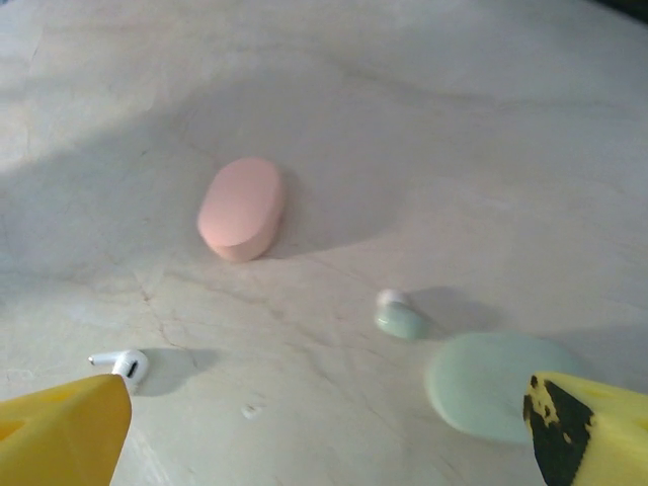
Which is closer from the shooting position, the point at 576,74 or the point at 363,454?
the point at 363,454

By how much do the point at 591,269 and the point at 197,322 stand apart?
20.1cm

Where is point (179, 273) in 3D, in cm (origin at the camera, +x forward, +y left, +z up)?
(22.8, 8.0, -1.7)

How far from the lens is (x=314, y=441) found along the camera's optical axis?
0.18 meters

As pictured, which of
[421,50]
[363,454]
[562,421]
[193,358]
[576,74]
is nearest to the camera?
[562,421]

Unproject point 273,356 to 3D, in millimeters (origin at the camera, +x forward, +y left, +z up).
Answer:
(197, 22, -56)

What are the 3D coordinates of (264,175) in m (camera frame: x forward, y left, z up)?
(0.226, 0.031, 0.039)

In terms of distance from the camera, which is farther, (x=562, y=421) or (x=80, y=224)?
(x=80, y=224)

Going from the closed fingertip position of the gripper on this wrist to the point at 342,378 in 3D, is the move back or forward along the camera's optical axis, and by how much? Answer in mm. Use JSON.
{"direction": "forward", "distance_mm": 94}

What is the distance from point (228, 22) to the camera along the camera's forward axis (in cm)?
34.1

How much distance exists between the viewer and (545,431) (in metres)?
0.09

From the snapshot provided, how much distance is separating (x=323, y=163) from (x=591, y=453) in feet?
0.68

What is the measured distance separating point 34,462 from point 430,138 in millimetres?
239

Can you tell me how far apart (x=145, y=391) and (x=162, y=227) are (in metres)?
0.10

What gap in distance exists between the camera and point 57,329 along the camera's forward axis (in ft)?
0.73

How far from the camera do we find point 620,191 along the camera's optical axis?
0.21 meters

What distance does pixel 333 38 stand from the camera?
30.9 centimetres

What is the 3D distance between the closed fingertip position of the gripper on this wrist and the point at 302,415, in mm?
99

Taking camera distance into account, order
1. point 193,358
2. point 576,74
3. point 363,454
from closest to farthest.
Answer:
point 363,454, point 193,358, point 576,74

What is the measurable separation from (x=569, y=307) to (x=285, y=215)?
0.15 meters

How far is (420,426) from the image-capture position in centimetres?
17.2

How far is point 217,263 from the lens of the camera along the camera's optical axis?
8.94 inches

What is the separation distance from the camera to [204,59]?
1.055 feet

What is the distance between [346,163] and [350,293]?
0.283 ft

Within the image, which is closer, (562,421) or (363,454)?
(562,421)

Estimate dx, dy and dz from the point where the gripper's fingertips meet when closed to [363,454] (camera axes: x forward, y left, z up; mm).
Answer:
(78, -18, -55)

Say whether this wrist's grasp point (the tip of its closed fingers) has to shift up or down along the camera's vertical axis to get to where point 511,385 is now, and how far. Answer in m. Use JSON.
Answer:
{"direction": "down", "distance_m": 0.019}
